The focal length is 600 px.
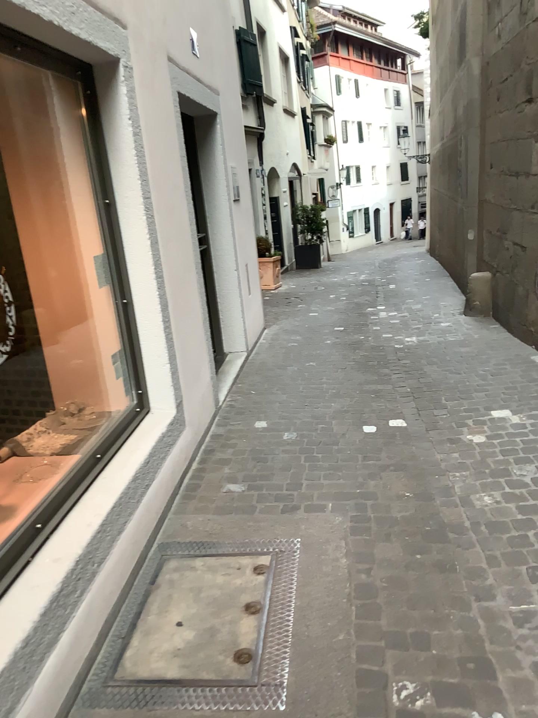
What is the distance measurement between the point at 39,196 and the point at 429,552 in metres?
2.38

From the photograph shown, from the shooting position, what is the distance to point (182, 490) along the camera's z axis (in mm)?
3096

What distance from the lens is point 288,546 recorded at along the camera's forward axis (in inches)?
99.0

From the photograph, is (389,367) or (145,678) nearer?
(145,678)

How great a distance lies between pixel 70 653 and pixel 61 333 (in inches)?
64.0

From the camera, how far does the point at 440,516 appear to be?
105 inches

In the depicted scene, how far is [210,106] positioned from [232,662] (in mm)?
3905

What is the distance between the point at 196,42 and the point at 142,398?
2814 mm

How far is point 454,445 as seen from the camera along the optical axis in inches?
132

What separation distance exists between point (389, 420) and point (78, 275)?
2.07 m

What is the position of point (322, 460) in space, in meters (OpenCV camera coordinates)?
(0.29, 0.57, 3.32)

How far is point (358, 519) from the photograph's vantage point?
2.70 meters

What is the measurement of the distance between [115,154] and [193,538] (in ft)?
5.93

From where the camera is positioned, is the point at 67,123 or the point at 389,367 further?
the point at 389,367

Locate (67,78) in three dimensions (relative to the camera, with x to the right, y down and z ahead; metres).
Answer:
(-0.93, -1.28, 2.75)

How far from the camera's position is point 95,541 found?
83.3 inches

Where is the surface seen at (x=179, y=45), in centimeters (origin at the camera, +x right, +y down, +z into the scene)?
(-59, -204, 390)

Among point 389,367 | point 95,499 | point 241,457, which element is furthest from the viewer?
point 389,367

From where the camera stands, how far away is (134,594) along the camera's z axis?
90.5 inches

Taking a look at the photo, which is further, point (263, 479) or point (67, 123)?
point (263, 479)

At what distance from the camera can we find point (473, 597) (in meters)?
2.15

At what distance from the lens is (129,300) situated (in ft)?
9.75

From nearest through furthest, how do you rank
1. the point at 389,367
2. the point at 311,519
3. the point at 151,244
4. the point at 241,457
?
the point at 311,519, the point at 151,244, the point at 241,457, the point at 389,367
